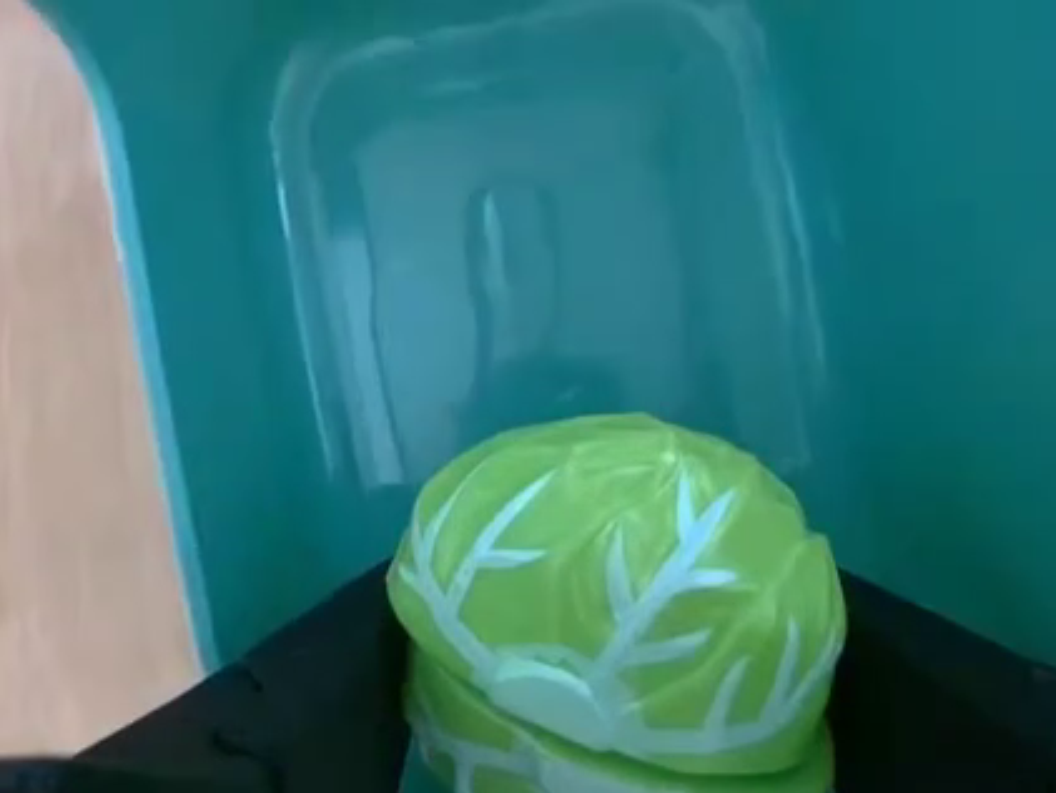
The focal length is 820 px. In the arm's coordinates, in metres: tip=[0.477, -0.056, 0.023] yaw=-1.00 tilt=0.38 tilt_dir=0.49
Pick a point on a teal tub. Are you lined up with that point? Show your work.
Teal tub: pixel (771, 222)
Going straight down, the gripper lands at: (616, 602)
Error right in the image ≈ 0.026 m
Error up in the image ≈ 0.057 m
Image right, in the arm's axes = (cos(yaw), sin(yaw)) = (cos(-1.00), sin(-1.00)) = (0.540, -0.841)
Image up, in the arm's axes = (-sin(yaw), cos(yaw)) = (0.841, 0.540)
Move = error right × image right + error up × image up = 0.026 × (0.540, -0.841) + 0.057 × (0.841, 0.540) = (0.062, 0.009) m
New position = tip + move = (0.477, -0.056) + (0.062, 0.009) = (0.539, -0.047) m
Length of the move = √(0.062² + 0.009²) = 0.063 m
Lined up (within 0.02 m)? 0.063 ≥ 0.02, so no
